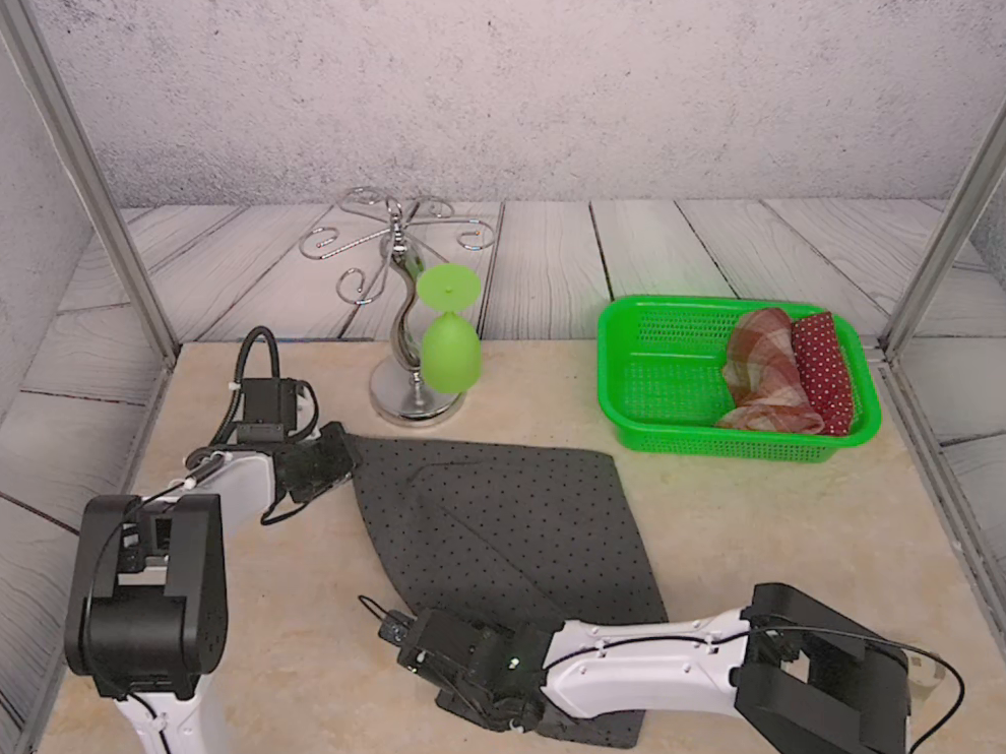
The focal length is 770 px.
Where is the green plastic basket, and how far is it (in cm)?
(663, 387), 117.9 cm
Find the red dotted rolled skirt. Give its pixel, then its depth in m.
(821, 370), 1.071 m
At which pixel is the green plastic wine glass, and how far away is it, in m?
(453, 354), 1.012 m
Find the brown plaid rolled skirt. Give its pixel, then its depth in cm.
(762, 371), 106.2 cm
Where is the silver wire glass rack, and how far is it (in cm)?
(401, 395), 116.7 cm
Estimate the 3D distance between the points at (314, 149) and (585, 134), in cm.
35.9
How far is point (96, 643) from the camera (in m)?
0.517
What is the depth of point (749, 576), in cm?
96.9
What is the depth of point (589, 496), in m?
1.015
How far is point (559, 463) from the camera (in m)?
1.061
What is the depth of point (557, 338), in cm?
127.1
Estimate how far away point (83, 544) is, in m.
0.538
